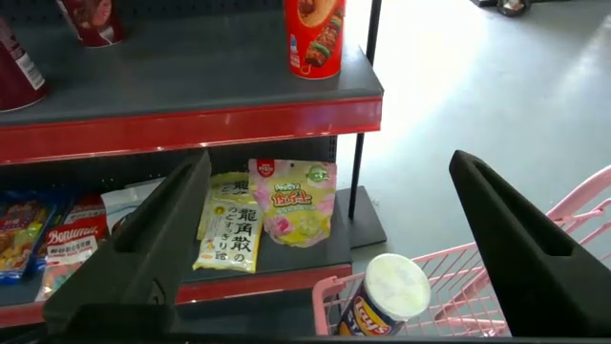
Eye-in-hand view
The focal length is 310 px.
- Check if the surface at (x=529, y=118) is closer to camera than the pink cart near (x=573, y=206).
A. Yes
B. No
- B.
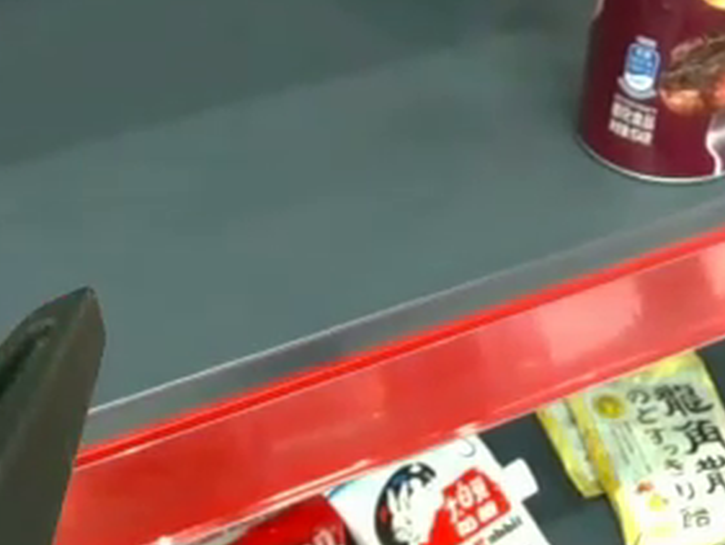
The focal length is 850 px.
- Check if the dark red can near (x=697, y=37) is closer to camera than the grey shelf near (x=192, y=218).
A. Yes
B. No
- A.
